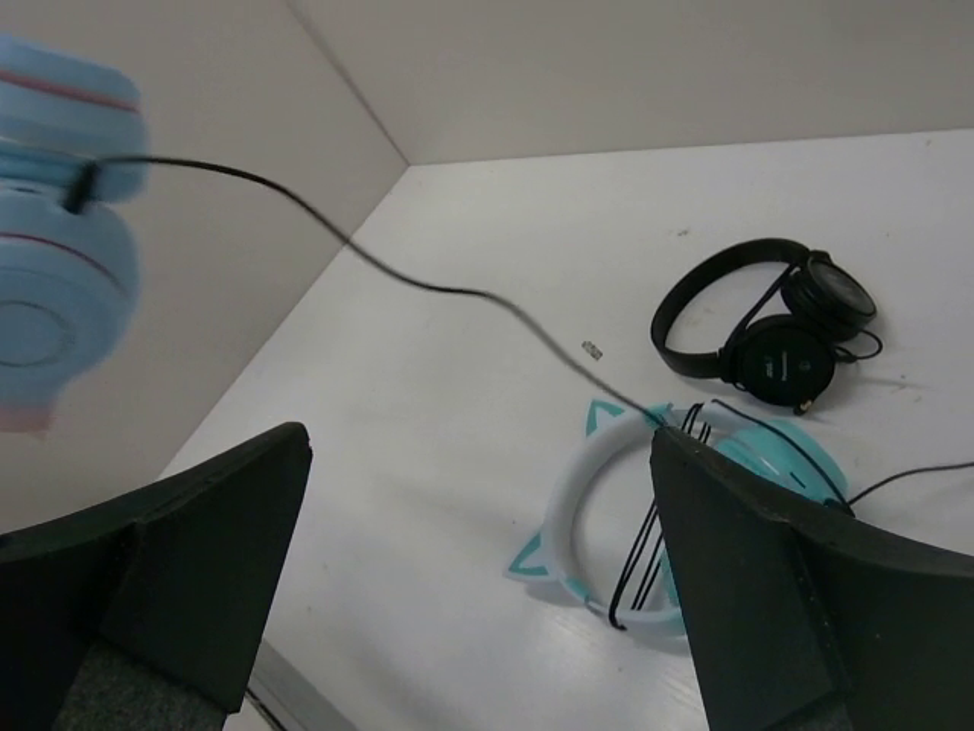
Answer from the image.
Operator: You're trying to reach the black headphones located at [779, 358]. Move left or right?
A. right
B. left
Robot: A. right
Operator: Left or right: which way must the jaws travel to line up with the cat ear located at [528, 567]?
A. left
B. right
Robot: B. right
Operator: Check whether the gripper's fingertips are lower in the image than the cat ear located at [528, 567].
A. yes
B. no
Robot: B. no
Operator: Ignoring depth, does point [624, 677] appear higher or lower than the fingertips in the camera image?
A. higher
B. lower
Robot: B. lower
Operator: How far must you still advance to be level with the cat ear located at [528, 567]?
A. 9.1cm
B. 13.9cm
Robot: A. 9.1cm
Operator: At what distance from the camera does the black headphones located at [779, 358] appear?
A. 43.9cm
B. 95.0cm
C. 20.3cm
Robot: A. 43.9cm
